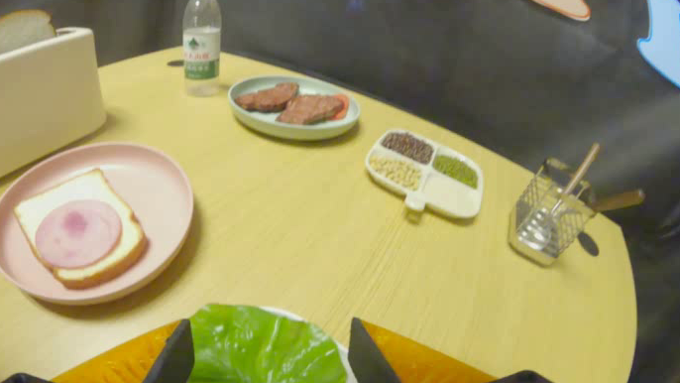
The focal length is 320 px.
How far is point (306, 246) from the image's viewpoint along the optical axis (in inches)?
11.77

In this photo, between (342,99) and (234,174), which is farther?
(342,99)

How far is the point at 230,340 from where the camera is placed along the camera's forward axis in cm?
17.9

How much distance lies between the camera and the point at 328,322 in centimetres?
24.0

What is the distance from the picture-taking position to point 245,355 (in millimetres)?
173

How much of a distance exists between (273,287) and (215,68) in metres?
0.426

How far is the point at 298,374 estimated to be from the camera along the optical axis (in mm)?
170

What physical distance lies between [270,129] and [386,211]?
0.632 ft

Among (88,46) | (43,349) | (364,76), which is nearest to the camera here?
(43,349)

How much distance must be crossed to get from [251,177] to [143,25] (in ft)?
2.677

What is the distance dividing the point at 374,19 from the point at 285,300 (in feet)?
2.137

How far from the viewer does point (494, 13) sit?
489mm

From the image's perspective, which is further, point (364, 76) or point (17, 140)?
point (364, 76)

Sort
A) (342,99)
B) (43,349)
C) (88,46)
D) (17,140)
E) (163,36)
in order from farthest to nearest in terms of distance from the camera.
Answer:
(163,36) > (342,99) > (88,46) > (17,140) > (43,349)

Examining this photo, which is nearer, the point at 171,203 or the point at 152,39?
the point at 171,203

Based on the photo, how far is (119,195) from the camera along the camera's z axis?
27.3cm

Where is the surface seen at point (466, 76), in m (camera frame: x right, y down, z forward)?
(0.267, -0.264, 0.594)

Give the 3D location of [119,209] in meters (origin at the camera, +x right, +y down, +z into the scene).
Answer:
(-0.192, 0.018, 0.238)

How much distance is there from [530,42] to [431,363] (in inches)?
25.77

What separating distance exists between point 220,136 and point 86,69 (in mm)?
214

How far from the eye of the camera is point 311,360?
0.181m

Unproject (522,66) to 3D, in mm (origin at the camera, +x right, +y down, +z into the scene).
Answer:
(373, -276, 523)

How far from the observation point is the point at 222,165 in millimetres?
366
